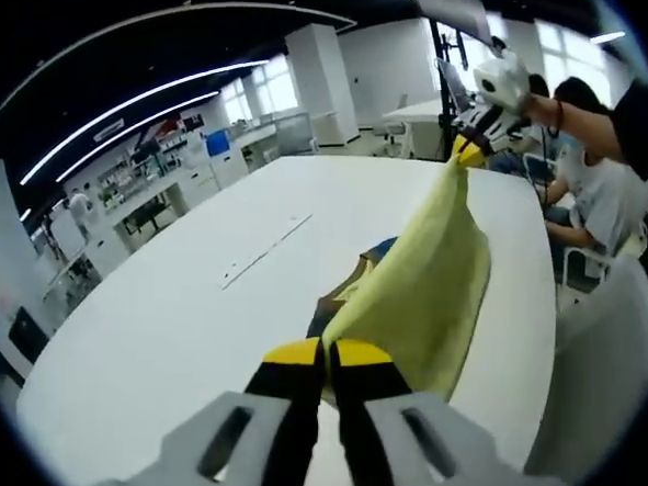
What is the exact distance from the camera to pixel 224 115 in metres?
5.77

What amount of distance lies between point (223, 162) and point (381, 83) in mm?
3660

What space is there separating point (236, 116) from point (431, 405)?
7220 millimetres

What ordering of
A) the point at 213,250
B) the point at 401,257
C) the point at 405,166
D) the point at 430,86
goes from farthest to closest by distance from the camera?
1. the point at 430,86
2. the point at 405,166
3. the point at 213,250
4. the point at 401,257

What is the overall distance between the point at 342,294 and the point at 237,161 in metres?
2.40

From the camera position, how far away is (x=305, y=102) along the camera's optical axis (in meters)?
3.97

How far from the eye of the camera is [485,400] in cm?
17.1

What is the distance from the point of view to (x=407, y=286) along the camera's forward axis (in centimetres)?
16.5

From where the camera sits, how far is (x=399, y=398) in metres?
0.06

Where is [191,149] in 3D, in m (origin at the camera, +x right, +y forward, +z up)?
(-1.381, 1.981, 0.971)

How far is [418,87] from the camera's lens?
11.286ft

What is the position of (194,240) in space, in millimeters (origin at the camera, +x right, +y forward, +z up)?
(-409, 651, 7)

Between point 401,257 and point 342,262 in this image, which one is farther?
point 342,262

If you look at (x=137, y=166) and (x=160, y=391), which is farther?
(x=137, y=166)

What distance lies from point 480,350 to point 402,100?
3454 millimetres

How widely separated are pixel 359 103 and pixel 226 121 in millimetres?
4011

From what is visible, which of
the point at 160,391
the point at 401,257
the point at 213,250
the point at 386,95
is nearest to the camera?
the point at 401,257

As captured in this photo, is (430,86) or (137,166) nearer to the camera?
(430,86)

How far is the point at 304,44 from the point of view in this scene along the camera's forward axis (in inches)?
121.44

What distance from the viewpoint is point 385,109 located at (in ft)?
13.53

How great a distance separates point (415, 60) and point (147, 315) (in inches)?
196.63

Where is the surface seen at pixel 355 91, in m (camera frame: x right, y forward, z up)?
(0.692, 4.217, 3.284)

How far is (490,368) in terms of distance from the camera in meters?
0.20
